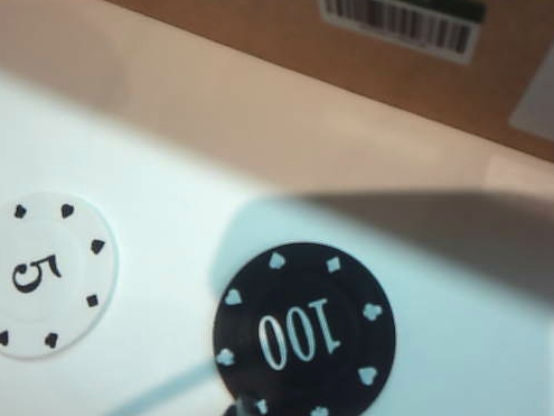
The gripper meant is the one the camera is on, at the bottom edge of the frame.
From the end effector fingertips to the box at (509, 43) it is 7.7 cm.
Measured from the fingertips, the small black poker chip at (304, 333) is 1.9 cm away.
